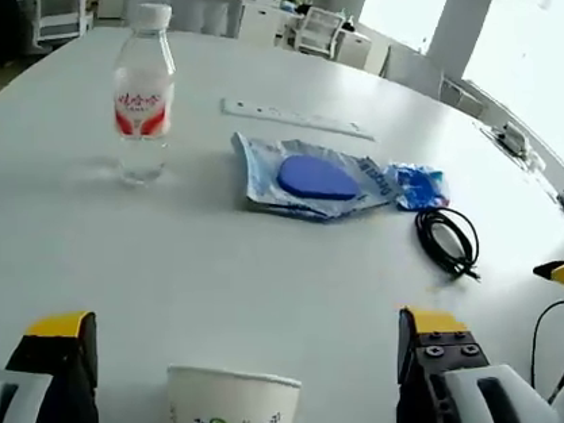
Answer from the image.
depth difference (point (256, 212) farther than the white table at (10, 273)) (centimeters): 14
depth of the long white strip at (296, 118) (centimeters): 48
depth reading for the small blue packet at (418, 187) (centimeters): 42
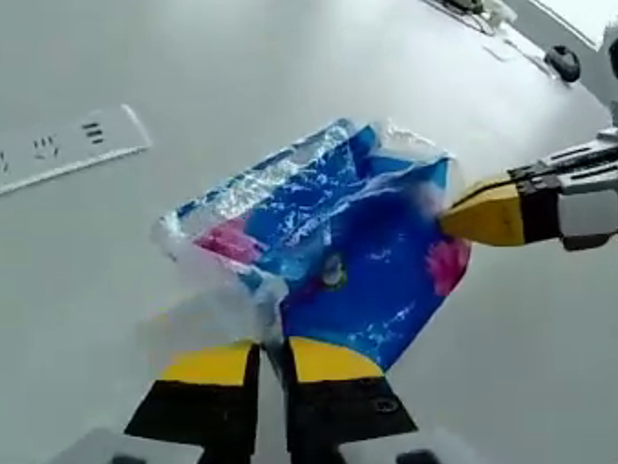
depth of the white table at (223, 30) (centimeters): 42
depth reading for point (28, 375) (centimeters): 15
